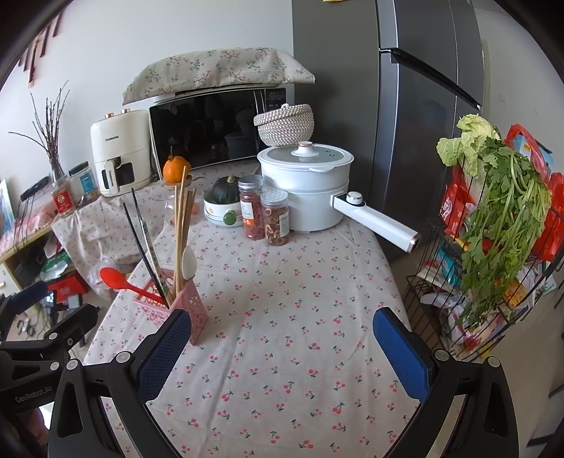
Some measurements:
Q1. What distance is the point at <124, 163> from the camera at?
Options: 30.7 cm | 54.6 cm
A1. 54.6 cm

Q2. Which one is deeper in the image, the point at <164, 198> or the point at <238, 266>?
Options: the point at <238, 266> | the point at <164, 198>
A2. the point at <164, 198>

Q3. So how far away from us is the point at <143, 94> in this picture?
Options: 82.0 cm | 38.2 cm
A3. 38.2 cm

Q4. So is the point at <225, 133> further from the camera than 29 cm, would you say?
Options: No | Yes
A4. Yes

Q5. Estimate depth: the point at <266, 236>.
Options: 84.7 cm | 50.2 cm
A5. 50.2 cm

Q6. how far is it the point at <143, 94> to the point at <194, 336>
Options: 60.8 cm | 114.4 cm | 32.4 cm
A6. 60.8 cm

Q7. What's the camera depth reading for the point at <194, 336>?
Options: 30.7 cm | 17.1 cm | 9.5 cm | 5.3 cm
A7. 30.7 cm

